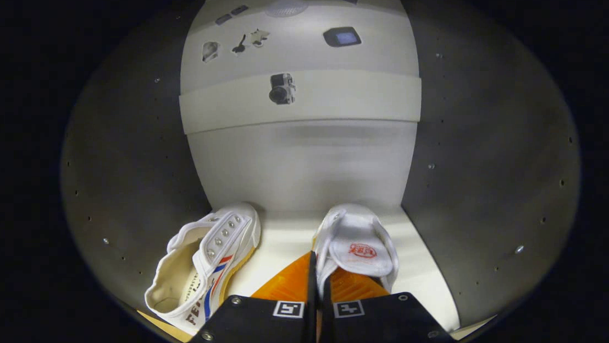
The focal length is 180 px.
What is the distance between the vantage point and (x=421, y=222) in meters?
0.190

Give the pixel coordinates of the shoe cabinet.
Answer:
[126,167]

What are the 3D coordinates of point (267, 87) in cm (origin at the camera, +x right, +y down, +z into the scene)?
(-4.6, -11.6, 19.4)

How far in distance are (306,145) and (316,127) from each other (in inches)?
1.12

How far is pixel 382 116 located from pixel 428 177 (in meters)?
0.103

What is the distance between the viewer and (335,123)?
20.7cm

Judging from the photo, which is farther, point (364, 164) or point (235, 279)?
point (364, 164)

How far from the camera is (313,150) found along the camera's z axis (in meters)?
0.225

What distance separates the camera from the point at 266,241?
0.722ft

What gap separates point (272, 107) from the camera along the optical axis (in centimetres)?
20.4

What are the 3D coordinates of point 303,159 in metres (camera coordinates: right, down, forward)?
(-0.001, -0.017, 0.233)

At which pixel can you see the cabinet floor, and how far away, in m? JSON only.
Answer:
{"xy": [290, 232], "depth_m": 0.234}

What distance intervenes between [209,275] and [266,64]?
0.262 m

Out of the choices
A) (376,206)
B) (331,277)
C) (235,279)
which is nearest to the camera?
(331,277)

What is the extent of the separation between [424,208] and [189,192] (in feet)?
1.099

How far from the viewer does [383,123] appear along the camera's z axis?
0.201 meters

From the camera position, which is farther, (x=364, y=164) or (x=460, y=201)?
(x=364, y=164)

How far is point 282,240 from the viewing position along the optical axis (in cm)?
21.9

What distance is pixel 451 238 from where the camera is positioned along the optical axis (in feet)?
0.399
